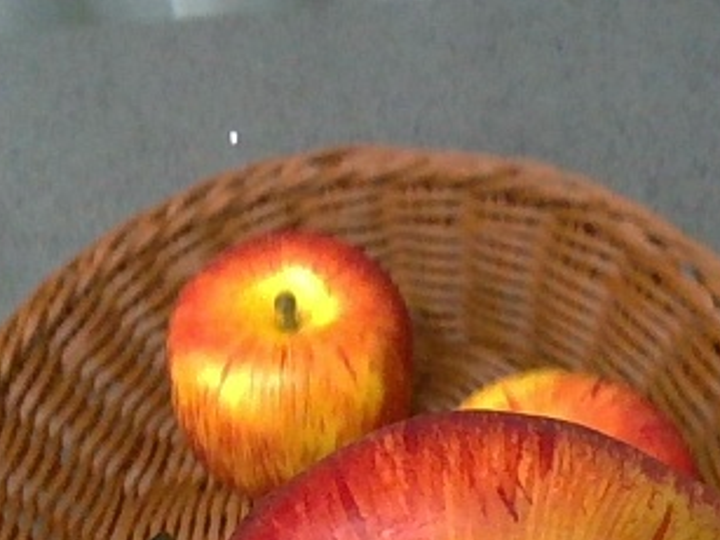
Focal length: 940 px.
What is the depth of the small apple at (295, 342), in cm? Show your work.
True span ≈ 6.7 cm
Endpoints: (174, 409), (394, 289)
Apparent span = √((394 - 174)² + (409 - 289)²) = 251 px
Depth = focal length × true span / apparent span = 940 × 6.7 / 251 = 25.1 cm
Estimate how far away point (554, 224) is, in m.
0.284
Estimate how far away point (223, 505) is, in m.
0.290
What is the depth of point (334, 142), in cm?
41.7
